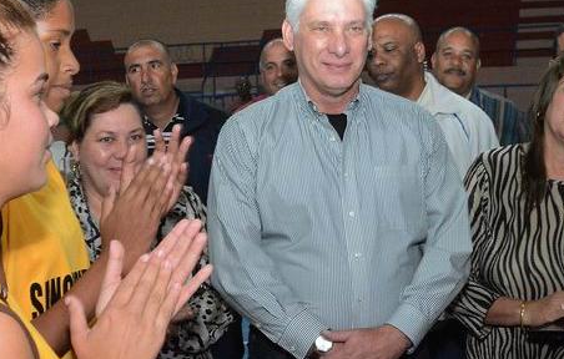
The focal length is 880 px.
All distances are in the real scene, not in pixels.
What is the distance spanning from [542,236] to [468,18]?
11756 mm

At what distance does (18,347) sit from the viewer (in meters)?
0.97

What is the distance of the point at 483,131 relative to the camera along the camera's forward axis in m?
3.53

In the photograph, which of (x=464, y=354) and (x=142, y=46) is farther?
(x=142, y=46)

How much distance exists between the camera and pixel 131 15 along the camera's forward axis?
15698 millimetres

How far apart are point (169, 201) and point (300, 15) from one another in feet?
3.37

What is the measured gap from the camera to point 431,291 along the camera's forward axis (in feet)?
7.88

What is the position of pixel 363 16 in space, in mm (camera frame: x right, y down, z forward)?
(230, -463, 2564)

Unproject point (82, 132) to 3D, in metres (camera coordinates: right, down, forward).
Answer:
(-0.61, -0.14, 2.66)

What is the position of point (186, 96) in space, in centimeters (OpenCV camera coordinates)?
(-47, -41, 436)

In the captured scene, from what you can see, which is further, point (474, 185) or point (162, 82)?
point (162, 82)

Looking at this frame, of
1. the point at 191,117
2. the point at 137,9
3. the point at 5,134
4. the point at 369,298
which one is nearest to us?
the point at 5,134

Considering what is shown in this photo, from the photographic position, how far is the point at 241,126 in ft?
8.26

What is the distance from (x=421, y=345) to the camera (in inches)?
99.1

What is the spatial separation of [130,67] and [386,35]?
1484mm

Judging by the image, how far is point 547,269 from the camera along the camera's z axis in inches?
102

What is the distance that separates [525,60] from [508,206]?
1044cm

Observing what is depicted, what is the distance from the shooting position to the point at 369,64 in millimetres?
3834

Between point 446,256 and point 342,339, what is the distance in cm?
39

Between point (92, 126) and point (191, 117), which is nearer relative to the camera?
point (92, 126)

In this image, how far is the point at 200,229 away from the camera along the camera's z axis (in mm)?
1364

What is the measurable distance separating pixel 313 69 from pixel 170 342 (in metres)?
0.86

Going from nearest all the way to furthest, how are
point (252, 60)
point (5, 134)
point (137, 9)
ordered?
point (5, 134)
point (252, 60)
point (137, 9)
